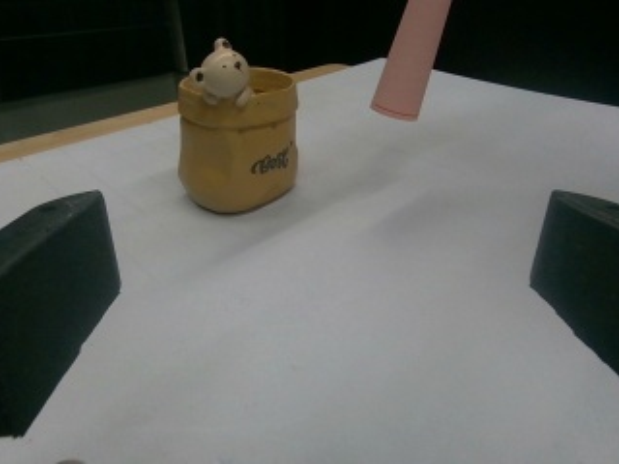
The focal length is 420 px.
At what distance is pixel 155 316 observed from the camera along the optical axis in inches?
8.08

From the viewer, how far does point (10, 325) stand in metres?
0.060

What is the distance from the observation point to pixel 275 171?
282 millimetres

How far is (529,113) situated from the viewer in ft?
1.558

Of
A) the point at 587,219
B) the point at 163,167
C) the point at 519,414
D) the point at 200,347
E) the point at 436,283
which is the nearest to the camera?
the point at 587,219

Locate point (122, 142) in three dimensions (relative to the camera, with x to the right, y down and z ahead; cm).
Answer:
(-17.1, -8.3, 38.3)

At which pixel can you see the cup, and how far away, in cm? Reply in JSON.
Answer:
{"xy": [236, 145], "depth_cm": 25.7}

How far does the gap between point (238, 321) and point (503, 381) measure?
0.398 feet

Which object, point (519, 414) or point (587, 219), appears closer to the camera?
point (587, 219)

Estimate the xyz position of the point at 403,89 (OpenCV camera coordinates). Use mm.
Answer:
(56, -85, 250)

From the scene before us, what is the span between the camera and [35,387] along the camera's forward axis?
6.4cm

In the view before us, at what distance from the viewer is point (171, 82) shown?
1.796m

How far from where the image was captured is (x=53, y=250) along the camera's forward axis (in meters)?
0.069

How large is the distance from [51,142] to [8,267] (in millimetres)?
429

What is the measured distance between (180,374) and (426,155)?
0.281 m

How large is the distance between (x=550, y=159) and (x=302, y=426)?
0.333 m

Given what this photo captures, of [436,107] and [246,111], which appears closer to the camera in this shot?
[246,111]

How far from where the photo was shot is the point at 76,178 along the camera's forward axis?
1.059 ft
